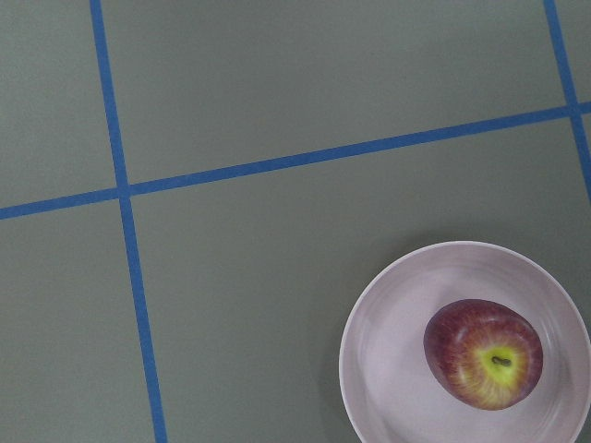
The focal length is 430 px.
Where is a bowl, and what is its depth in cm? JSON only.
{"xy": [397, 403], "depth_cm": 35.7}
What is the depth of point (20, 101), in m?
0.39
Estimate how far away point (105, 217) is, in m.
0.38
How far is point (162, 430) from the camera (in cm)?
36.6
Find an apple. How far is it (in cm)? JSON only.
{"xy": [483, 350], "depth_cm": 29.2}
